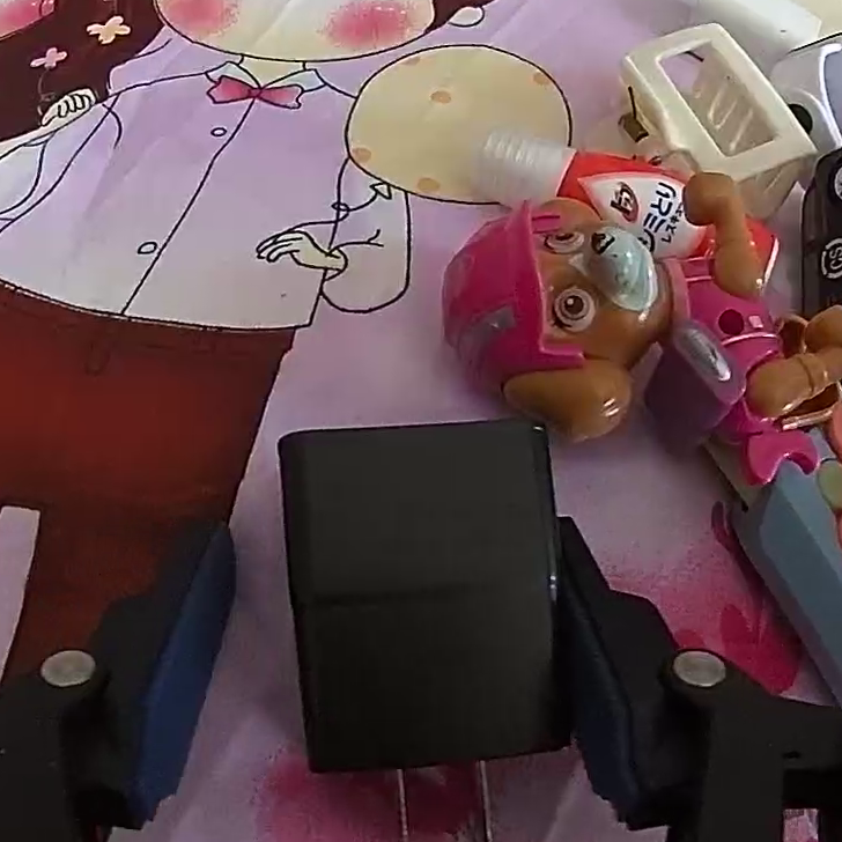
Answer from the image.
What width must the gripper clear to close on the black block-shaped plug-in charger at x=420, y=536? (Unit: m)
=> Approximately 0.037 m.
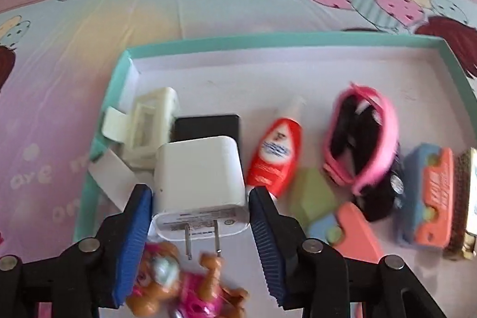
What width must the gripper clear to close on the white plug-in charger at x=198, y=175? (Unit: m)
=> Approximately 0.039 m.
